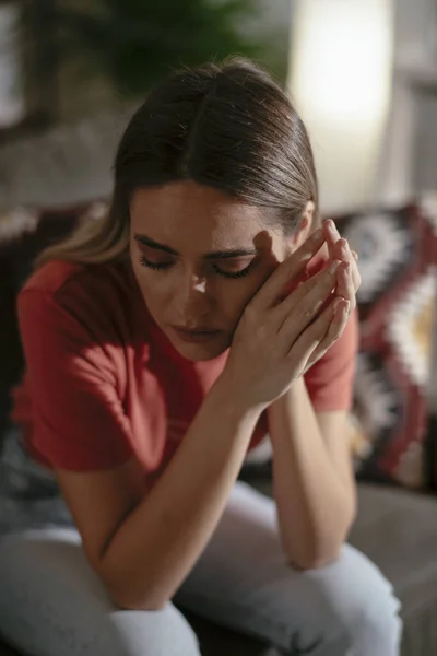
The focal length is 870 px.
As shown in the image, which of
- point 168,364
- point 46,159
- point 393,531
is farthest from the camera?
point 46,159

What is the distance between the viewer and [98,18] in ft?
7.72

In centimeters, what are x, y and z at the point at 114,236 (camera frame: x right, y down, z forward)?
(-11, -9, 90)

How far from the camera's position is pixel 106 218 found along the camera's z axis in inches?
35.8

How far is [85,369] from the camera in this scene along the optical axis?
0.88 metres

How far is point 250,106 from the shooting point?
760 mm

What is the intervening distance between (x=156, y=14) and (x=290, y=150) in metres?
1.69

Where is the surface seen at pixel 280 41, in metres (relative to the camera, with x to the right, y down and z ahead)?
(0.16, -0.72, 2.19)

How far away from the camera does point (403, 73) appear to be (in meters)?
2.04

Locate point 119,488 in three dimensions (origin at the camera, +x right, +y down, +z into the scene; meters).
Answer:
(-0.10, 0.16, 0.88)

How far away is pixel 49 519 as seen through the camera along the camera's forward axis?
112cm

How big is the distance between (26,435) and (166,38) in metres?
1.47

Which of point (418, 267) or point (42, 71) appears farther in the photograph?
point (42, 71)

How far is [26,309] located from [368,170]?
1.31 meters

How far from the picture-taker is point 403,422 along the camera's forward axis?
142 centimetres

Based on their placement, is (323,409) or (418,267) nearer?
(323,409)

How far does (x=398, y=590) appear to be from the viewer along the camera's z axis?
1.12 meters

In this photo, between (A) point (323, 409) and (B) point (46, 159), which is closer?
(A) point (323, 409)

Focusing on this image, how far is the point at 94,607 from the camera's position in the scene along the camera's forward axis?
2.93ft

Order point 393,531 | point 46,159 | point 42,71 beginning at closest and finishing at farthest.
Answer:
1. point 393,531
2. point 46,159
3. point 42,71

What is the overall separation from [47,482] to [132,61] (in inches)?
56.8

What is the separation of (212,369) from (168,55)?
1497mm

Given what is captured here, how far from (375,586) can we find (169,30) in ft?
5.63
